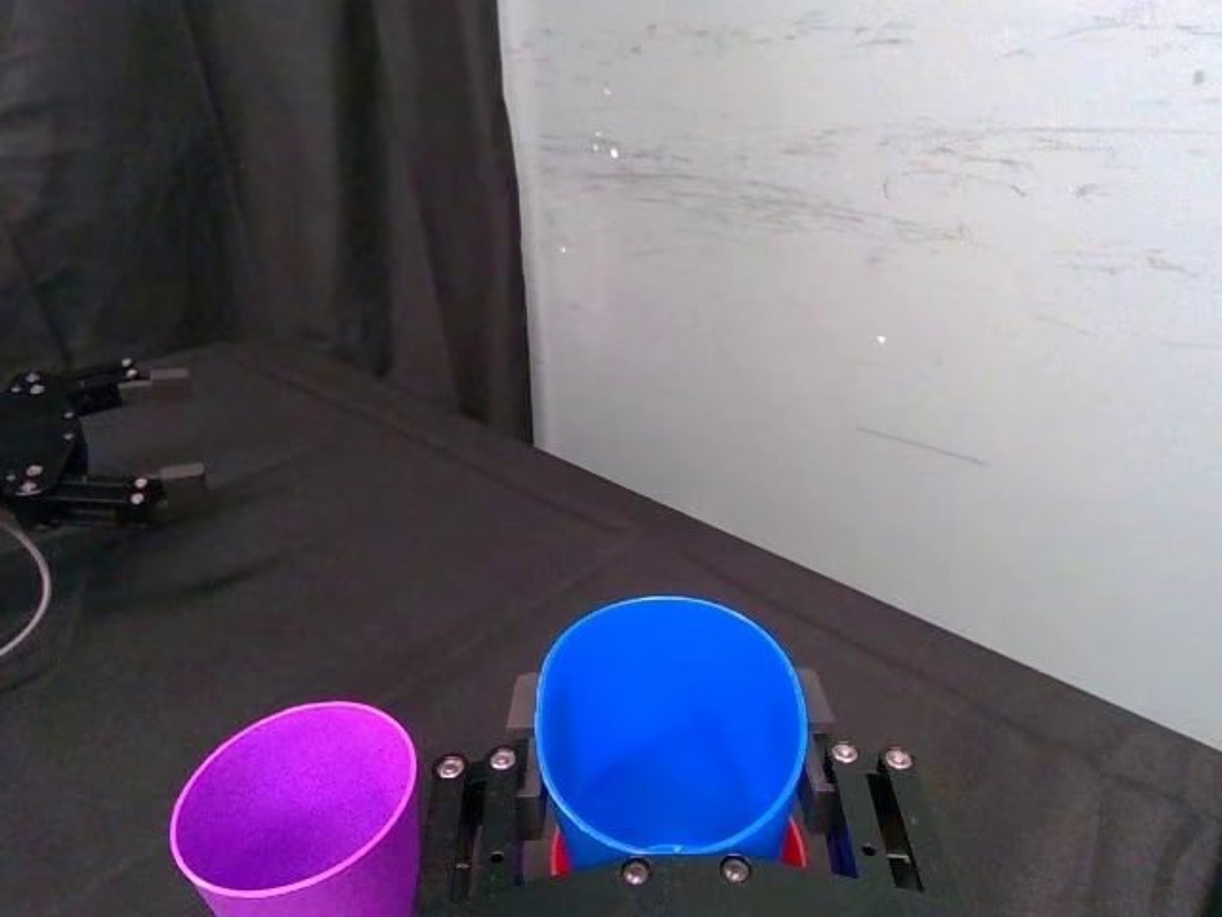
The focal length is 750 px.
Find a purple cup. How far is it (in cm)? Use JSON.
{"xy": [294, 820], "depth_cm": 24.1}
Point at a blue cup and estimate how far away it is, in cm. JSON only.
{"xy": [673, 707], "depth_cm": 18.8}
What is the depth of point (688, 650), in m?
0.18
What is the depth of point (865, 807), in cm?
14.6
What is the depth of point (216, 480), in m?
0.54
